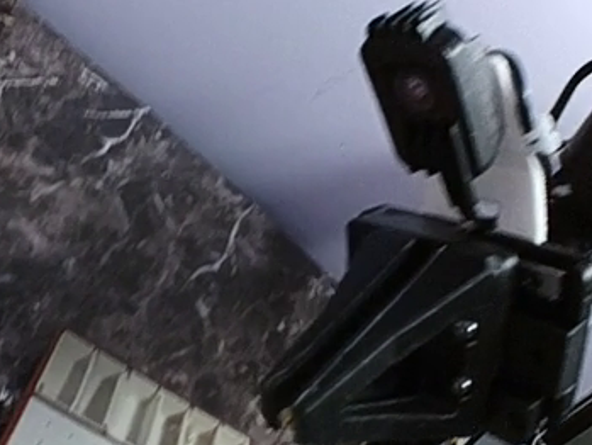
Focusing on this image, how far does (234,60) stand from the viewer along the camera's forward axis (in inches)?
28.52

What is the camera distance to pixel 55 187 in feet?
1.530

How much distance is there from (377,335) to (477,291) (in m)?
0.036

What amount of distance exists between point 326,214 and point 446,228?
0.542m

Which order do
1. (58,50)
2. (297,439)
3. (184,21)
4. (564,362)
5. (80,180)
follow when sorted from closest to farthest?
(297,439), (564,362), (80,180), (58,50), (184,21)

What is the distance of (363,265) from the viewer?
0.200 meters

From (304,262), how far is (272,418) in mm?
507

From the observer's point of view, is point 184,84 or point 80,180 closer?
point 80,180

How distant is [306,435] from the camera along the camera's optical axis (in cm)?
15.8

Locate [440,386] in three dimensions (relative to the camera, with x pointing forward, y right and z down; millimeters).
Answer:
(189, 50, 54)

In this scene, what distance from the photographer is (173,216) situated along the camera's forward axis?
55.7 cm

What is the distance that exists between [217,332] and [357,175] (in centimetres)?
32.2

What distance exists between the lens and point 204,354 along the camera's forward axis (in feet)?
1.473

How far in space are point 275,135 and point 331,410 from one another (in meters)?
0.603

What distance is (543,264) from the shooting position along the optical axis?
0.620 ft

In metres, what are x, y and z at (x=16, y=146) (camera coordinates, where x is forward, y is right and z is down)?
(0.467, -0.242, -0.071)

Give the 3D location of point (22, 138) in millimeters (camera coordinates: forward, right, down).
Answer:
(483, -243, -81)

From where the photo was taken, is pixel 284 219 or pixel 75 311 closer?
pixel 75 311

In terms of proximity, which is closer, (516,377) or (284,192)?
(516,377)

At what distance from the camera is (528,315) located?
187 mm

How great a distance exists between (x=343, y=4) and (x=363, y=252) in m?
0.539

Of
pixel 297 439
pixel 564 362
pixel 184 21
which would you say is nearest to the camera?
pixel 297 439

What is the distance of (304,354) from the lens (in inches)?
6.72
